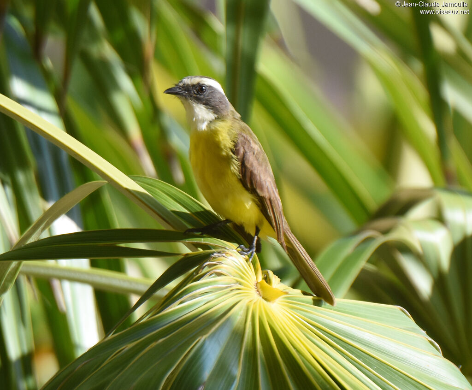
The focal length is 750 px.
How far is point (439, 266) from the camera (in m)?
0.493
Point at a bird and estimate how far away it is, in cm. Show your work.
Pixel: (239, 174)
Edge pixels: (180, 79), (332, 304)
Span in pixels = sqrt((332 - 180)^2 + (304 - 79)^2) = 272 px
Actual span: about 16.4 cm
Distance from the camera = focal length * actual span / span in pixels = 750 * 16.4 / 272 = 45.2 cm
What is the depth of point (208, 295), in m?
0.334
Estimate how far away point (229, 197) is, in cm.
44.7
